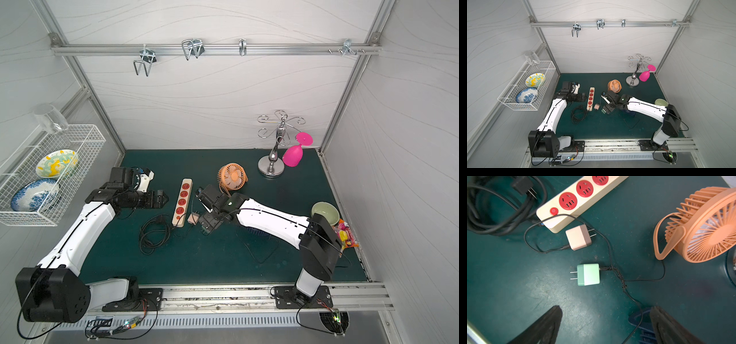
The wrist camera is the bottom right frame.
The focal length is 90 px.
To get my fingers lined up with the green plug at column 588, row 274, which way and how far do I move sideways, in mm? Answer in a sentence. Seen from the wrist camera, the green plug at column 588, row 274 is offset from the fingertips by 33 millimetres to the left.
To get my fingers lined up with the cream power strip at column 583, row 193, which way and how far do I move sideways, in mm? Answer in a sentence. Seen from the wrist camera, the cream power strip at column 583, row 193 is offset from the fingertips by 47 millimetres to the left.
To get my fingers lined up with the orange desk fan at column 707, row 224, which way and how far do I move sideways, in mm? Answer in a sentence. Seen from the wrist camera, the orange desk fan at column 707, row 224 is offset from the fingertips by 164 millimetres to the right.
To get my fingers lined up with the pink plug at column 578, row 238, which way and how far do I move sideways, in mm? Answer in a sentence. Seen from the wrist camera, the pink plug at column 578, row 238 is offset from the fingertips by 54 millimetres to the left.
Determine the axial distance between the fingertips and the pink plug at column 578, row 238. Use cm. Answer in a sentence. The approach depth from the fingertips to the pink plug at column 578, row 238 is about 13.0 centimetres.
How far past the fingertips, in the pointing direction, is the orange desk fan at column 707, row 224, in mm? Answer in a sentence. The orange desk fan at column 707, row 224 lies ahead of the gripper tips, along the gripper axis, by 96 millimetres.
